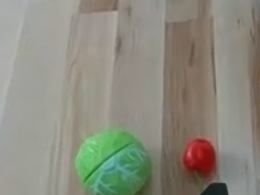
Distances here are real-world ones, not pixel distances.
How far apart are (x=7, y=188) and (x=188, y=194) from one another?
0.442 ft

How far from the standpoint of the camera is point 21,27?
0.420 metres

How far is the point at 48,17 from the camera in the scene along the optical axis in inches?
16.49

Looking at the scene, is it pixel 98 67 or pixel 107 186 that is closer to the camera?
pixel 107 186

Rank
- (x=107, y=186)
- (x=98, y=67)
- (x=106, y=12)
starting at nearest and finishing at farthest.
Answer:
1. (x=107, y=186)
2. (x=98, y=67)
3. (x=106, y=12)

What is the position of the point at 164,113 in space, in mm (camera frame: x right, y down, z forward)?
(28, 12, 338)

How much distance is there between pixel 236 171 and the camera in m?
0.298

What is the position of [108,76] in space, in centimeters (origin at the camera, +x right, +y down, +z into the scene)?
(-1.6, -1.6, 36.8)

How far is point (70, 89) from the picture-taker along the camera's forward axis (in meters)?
0.370

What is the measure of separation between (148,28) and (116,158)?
0.143m

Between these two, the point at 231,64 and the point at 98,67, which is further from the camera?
the point at 98,67

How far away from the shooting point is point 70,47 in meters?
0.394

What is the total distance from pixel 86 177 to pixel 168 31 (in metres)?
0.154

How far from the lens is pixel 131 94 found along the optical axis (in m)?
0.354

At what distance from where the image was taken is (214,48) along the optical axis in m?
0.359

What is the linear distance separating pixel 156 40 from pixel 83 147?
4.94 inches

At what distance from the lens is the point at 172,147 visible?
0.321 m
